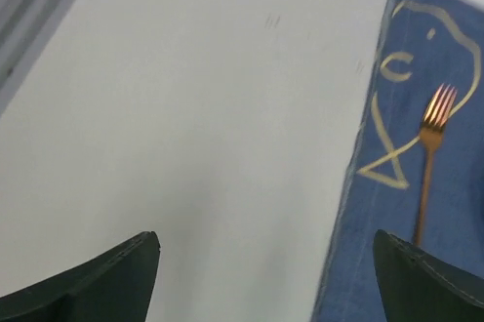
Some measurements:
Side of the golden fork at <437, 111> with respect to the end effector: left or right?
Right, no doubt.
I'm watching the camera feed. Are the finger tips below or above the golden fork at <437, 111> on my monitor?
In the shot, the finger tips are below the golden fork at <437, 111>.
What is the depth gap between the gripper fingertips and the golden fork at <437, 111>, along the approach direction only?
About 20.6cm.
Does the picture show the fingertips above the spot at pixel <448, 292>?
Yes.
